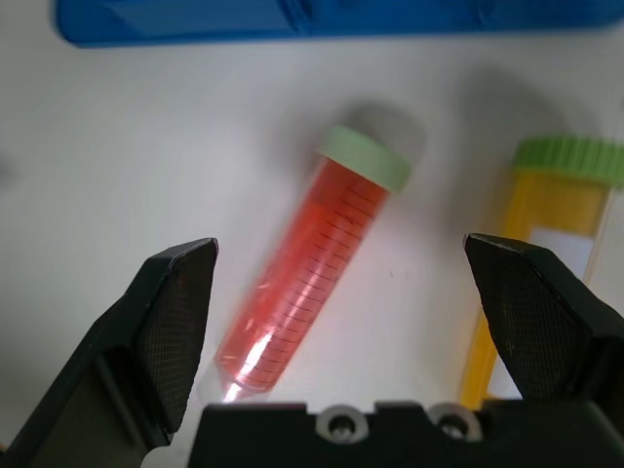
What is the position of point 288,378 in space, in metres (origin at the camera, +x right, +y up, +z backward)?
(-0.010, -0.066, -0.173)

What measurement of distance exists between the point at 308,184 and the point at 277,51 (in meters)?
0.059

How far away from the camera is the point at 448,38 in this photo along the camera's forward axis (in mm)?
152

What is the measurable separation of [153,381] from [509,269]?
75 mm

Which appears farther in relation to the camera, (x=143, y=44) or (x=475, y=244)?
(x=143, y=44)

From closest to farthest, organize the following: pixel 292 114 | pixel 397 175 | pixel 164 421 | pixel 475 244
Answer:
pixel 164 421
pixel 475 244
pixel 397 175
pixel 292 114

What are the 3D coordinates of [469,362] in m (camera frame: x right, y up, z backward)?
(0.063, -0.051, -0.152)

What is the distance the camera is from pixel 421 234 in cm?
15.8

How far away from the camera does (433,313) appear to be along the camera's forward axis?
0.160 m

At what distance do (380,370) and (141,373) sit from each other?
123mm

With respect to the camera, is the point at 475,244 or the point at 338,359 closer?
the point at 475,244

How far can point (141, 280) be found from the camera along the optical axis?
73 mm

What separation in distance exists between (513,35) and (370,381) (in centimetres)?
15.1

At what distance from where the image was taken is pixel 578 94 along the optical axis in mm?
145

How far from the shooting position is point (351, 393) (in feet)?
0.551

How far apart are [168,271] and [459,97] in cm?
13.1

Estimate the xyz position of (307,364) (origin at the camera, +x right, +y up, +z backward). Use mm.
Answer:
(-1, -58, -171)

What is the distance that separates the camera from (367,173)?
0.132 m

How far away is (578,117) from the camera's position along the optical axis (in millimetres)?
145

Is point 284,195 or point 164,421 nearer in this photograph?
point 164,421

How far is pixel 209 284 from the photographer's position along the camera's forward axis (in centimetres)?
9.9

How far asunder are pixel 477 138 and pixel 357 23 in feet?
0.213

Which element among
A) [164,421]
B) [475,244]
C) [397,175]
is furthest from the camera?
[397,175]
